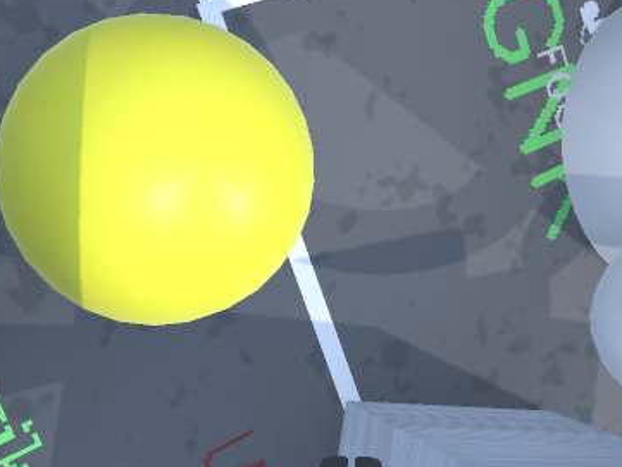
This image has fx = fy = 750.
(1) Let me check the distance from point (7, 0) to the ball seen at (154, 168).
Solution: roughly 1.9 in
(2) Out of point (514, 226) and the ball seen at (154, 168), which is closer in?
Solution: the ball seen at (154, 168)
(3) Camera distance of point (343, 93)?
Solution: roughly 5.1 in
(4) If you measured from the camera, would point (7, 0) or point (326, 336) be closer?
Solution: point (7, 0)
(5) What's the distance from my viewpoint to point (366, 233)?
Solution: roughly 5.3 in
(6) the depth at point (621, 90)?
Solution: roughly 5.4 in
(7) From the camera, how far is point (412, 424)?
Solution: roughly 4.7 in
